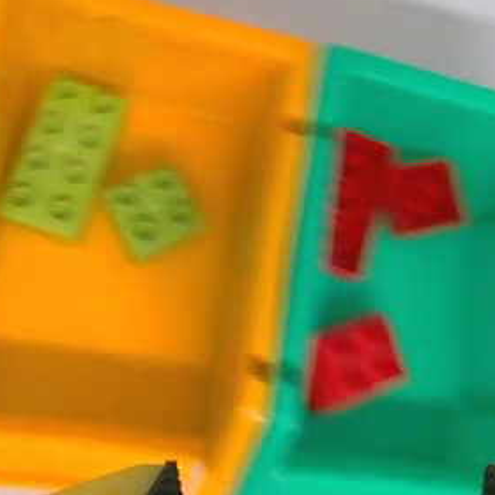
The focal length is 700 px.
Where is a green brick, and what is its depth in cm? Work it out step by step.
Location: (60, 165)
Opposite edges: (36, 229), (90, 85)
Span in pixels = √((90 − 36)² + (229 − 85)²) = 154 px
True span ≈ 6.4 cm
Distance = focal length × true span / span in pixels = 700 × 6.4 / 154 = 29.1 cm
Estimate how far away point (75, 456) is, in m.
0.250
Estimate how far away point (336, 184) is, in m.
0.309
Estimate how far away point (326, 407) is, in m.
0.303
